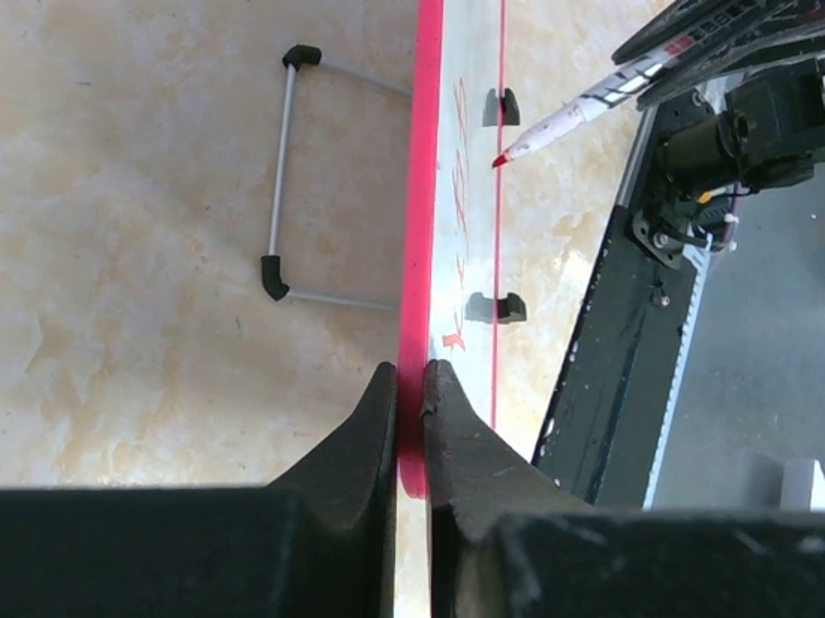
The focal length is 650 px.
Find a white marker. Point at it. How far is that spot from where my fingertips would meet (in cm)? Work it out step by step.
Where the fingertips would meet: pixel (414, 377), depth ≈ 14.9 cm
White marker: pixel (631, 80), depth ≈ 21.3 cm
Ahead = object depth - fingertip depth = 21.3 - 14.9 = 6.4 cm
Right of the fingertips ≈ 7.1 cm
Down from the fingertips ≈ -9.0 cm
Distance = sqrt(ahead^2 + right^2 + down^2) = sqrt(6.4^2 + 7.1^2 + (-9.0)^2) = 13.1 cm
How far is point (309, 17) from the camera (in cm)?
40.5
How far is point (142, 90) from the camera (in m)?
0.340
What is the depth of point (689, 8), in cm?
19.8
